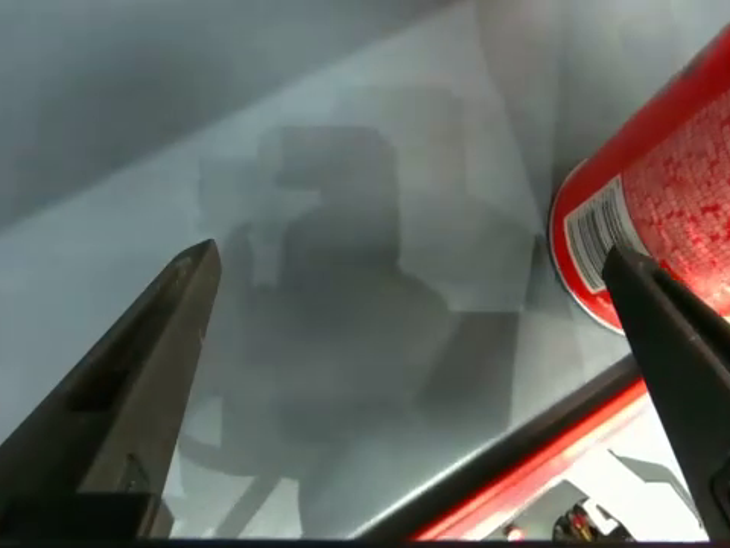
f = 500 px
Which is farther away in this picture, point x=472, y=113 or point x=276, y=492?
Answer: point x=472, y=113
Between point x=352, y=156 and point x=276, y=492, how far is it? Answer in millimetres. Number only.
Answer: 112
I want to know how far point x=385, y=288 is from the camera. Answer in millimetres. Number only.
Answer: 164
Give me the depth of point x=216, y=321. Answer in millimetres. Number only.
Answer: 161
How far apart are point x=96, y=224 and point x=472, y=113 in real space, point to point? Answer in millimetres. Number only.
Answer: 136
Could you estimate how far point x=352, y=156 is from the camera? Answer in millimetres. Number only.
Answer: 175
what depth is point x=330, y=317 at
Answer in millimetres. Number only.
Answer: 161
